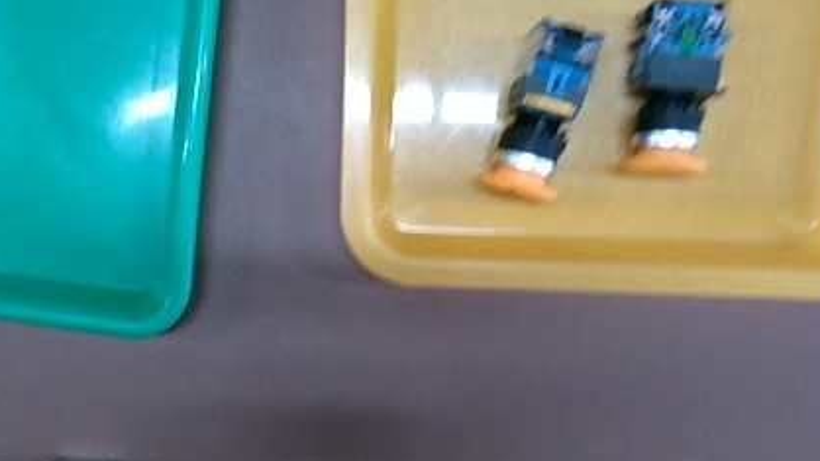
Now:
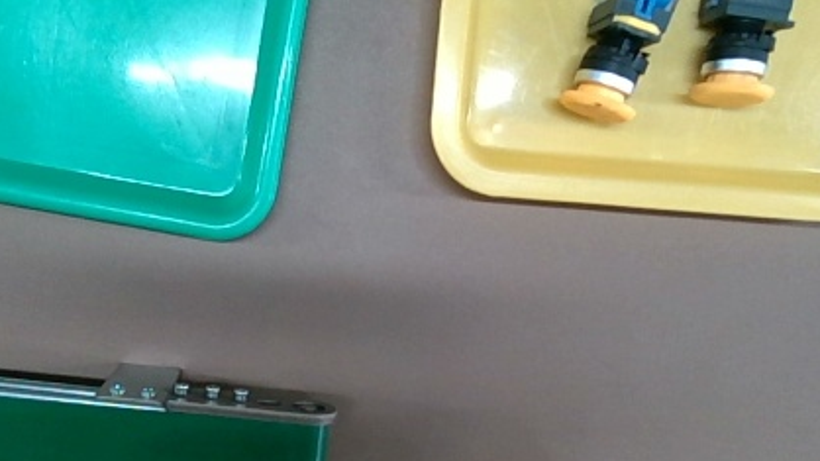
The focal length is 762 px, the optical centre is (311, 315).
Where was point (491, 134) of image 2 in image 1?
[410, 218]
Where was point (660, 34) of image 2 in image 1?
[575, 111]
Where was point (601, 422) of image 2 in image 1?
out of view
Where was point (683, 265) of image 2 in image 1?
[630, 343]
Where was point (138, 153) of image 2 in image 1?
[61, 253]
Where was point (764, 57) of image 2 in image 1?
[695, 127]
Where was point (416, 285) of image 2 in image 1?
[346, 373]
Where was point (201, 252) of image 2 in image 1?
[128, 346]
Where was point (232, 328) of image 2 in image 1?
[164, 421]
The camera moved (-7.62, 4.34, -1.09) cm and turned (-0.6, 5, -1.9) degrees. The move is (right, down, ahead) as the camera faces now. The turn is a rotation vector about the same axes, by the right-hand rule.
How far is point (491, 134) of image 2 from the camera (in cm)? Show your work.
In image 1: (410, 218)
Lens distortion: small
Without the rotation = (410, 218) rotated by (0.6, -5, 1.9) degrees = (346, 213)
Shift in x = 346 - 491 = -145 px
Pixels from centre = 346 - 311 = 35 px
Depth = (focal length · move right - pixels from centre · move ahead) / shift = (762 · (-7.62) - 35 · (-1.09)) / (-145) = (-5806.44 - (-38.15)) / (-145) = -5768.29 / (-145) = 39.8 cm
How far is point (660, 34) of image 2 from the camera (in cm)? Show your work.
In image 1: (575, 111)
Lens distortion: small
Without the rotation = (575, 111) rotated by (0.6, -5, 1.9) degrees = (510, 115)
Shift in x = 510 - 660 = -150 px
Pixels from centre = 510 - 311 = 199 px
Depth = (focal length · move right - pixels from centre · move ahead) / shift = (762 · (-7.62) - 199 · (-1.09)) / (-150) = (-5806.44 - (-216.91)) / (-150) = -5589.53 / (-150) = 37.3 cm
